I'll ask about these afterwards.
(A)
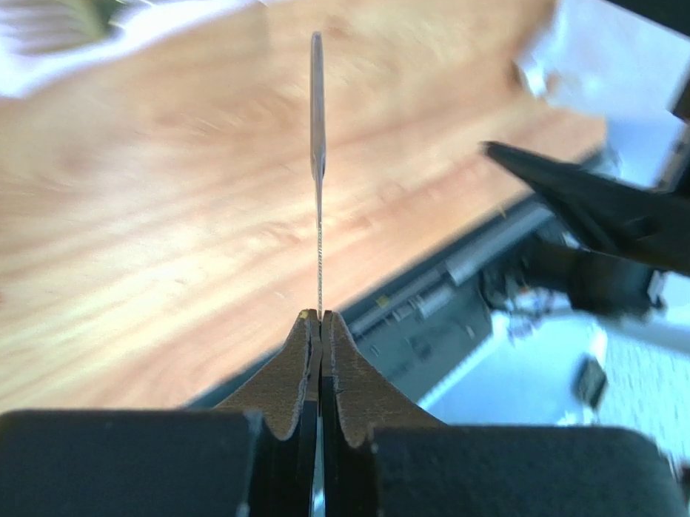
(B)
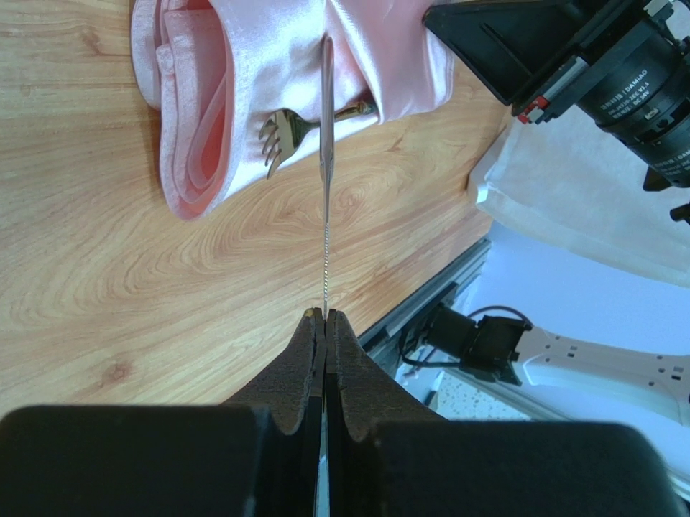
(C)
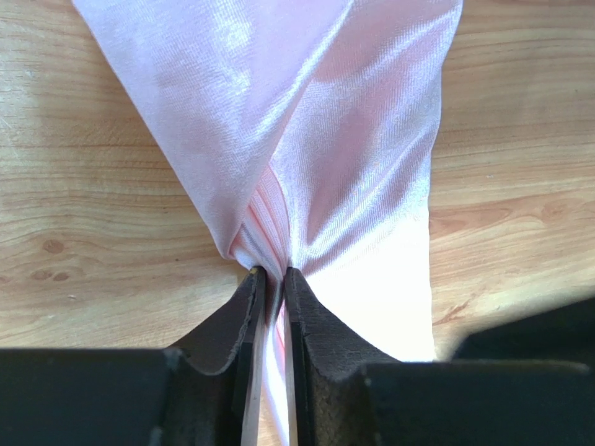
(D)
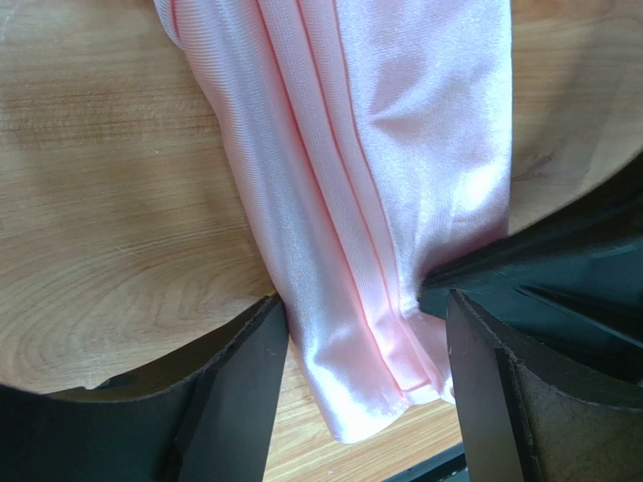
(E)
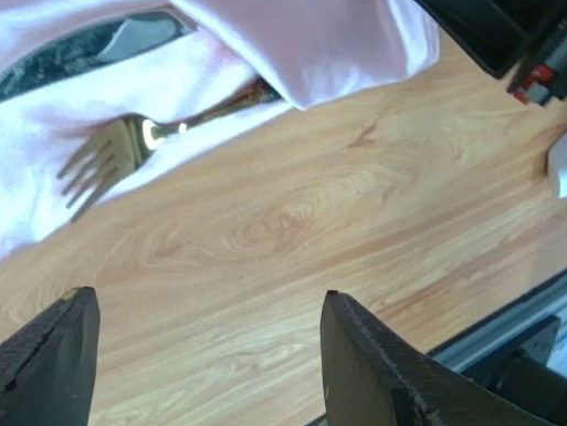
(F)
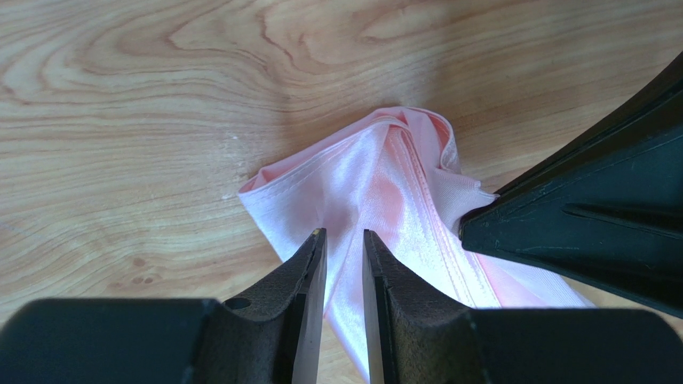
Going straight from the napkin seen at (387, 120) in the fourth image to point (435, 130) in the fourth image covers 2 cm.
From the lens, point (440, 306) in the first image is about 49 cm away.
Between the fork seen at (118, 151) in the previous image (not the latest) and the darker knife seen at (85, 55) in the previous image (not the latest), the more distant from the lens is the fork.
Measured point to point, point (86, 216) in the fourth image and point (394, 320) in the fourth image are 11 cm apart.
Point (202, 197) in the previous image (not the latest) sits 33 cm from the camera.
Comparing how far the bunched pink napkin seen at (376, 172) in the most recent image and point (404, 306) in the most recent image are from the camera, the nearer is point (404, 306) in the most recent image.
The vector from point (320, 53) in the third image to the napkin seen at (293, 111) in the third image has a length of 2 cm.
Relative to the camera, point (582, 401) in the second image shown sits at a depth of 89 cm.
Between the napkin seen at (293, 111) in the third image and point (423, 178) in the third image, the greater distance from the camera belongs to point (423, 178) in the third image.
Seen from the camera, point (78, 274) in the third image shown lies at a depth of 12 cm.
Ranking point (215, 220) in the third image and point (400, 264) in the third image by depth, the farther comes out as point (400, 264) in the third image.
